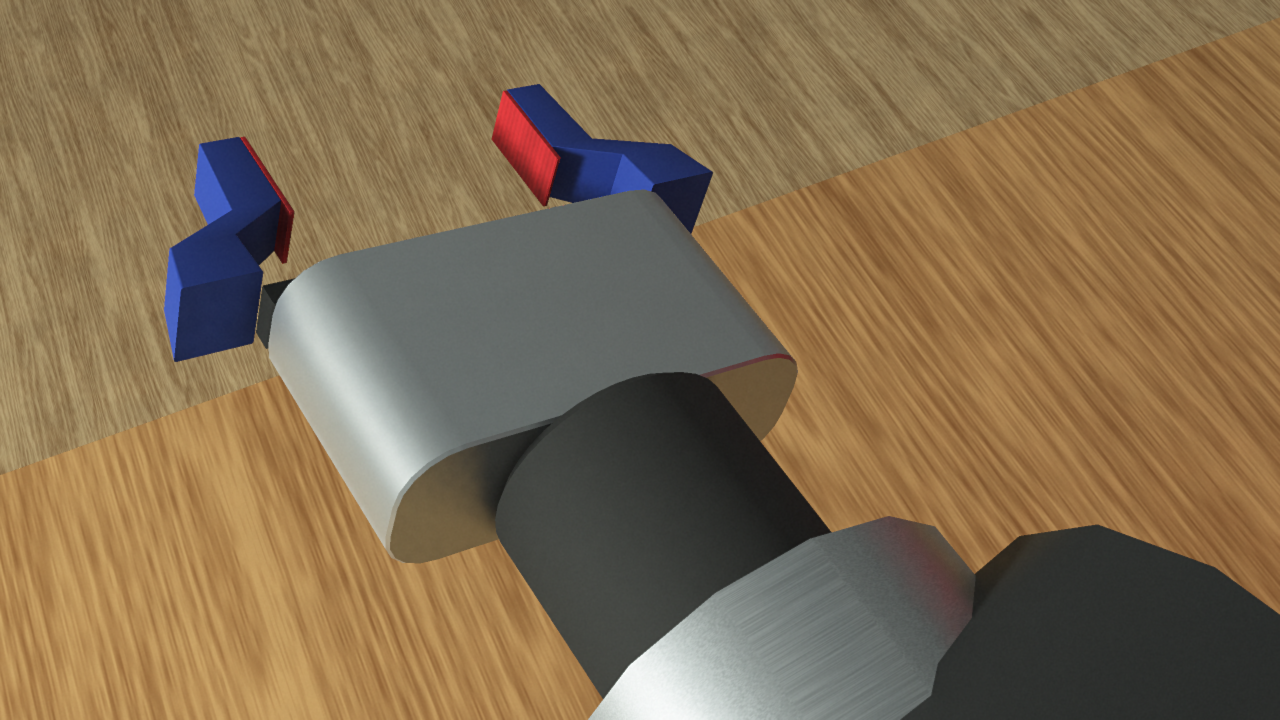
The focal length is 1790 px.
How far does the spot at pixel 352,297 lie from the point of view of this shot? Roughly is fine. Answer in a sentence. As far as I can tell, the spot at pixel 352,297 is 35 centimetres from the camera.
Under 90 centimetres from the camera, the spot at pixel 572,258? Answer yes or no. yes
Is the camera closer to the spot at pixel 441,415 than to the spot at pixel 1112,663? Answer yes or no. no
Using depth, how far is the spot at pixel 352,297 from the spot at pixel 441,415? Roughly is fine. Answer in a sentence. distance from the spot at pixel 352,297 to the spot at pixel 441,415 is roughly 3 centimetres
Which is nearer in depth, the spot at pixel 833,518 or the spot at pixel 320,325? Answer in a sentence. Of the spot at pixel 833,518 and the spot at pixel 320,325, the one in front from the camera's view is the spot at pixel 320,325.
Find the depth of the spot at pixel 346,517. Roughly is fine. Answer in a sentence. Relative to the camera, the spot at pixel 346,517 sits at a depth of 81 centimetres.
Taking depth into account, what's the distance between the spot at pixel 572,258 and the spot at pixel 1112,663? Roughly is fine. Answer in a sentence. In the real scene, the spot at pixel 572,258 and the spot at pixel 1112,663 are separated by 15 centimetres, point to point.
